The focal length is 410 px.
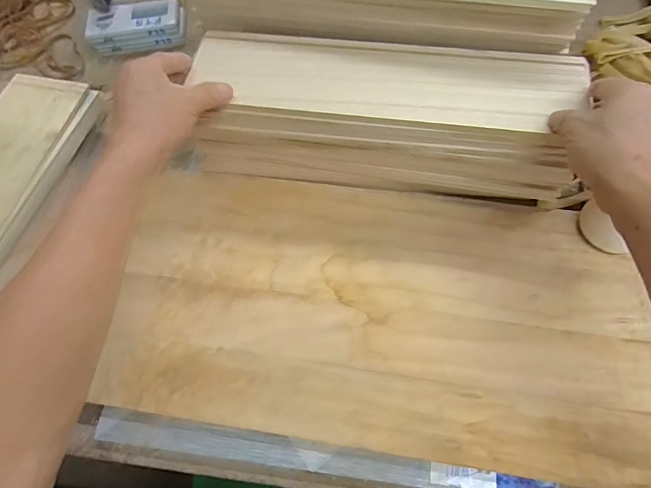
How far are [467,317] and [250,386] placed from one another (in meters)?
0.208

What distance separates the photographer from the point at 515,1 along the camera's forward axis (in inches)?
14.52

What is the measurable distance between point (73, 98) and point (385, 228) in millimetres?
385

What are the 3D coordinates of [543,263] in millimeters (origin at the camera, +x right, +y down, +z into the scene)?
(217, 19, 398)

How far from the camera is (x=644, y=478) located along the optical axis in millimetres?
314

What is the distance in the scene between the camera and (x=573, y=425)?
1.092 feet

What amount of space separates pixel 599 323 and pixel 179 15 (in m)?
0.645

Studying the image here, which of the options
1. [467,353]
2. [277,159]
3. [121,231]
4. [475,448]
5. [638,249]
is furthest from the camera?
[277,159]

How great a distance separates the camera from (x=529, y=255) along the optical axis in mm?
401

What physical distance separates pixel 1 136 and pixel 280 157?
30.0 centimetres

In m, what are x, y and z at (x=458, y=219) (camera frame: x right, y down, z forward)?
(0.138, -0.026, 0.420)

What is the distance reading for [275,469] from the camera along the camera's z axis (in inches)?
13.99

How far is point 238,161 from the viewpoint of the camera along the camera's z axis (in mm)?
469

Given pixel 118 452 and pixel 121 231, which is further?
pixel 118 452

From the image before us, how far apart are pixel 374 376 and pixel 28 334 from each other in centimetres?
25.4

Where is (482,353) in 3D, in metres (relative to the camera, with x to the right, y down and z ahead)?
(0.142, 0.098, 0.363)

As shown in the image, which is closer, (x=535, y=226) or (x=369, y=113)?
(x=369, y=113)

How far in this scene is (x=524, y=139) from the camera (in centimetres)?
35.9

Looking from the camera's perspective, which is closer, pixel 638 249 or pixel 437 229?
pixel 638 249

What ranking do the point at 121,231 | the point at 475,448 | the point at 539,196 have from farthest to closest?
the point at 539,196, the point at 475,448, the point at 121,231

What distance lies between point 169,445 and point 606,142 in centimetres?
41.8

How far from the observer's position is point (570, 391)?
346 millimetres

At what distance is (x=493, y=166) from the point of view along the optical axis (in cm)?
39.7
